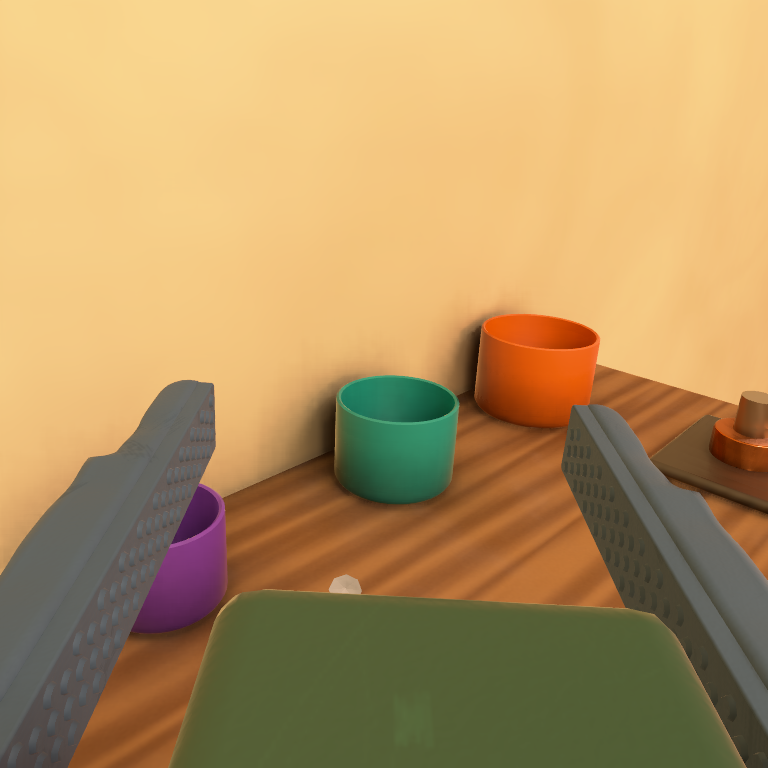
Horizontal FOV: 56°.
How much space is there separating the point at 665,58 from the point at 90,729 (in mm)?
696

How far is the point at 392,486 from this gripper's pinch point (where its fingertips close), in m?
0.243

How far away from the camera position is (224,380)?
388 mm

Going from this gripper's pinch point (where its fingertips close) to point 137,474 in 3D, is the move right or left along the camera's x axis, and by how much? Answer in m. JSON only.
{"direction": "left", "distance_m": 0.044}

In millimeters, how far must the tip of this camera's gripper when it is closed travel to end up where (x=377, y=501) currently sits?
251

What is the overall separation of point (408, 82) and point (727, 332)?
33.19 inches

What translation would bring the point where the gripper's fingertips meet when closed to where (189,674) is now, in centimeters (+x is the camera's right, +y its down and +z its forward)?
(-7.9, 10.6, 12.0)

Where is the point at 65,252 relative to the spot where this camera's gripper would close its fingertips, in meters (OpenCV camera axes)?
(-0.135, -0.065, 0.136)

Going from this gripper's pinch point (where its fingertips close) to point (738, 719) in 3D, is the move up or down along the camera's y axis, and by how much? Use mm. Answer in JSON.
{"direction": "down", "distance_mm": 31}

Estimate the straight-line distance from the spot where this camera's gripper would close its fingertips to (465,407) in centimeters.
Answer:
38.5

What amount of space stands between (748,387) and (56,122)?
1288 mm

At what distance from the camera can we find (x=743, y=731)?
86 mm

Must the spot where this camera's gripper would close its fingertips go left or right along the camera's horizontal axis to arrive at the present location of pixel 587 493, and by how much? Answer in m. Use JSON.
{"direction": "right", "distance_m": 0.040}

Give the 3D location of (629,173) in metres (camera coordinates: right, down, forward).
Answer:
(0.232, -0.199, 0.686)

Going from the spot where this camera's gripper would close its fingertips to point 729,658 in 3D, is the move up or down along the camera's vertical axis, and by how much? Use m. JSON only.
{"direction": "down", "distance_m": 0.025}

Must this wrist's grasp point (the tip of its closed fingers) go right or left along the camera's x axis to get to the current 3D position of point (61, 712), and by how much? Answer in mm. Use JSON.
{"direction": "left", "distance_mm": 40}

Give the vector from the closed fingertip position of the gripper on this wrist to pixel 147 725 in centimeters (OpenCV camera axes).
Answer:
(-8.8, 11.5, 9.7)

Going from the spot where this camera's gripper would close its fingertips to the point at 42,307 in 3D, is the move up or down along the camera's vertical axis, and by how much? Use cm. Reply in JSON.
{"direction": "up", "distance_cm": 4.2}

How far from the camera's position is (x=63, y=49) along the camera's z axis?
28.1 cm

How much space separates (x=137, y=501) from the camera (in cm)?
11.7
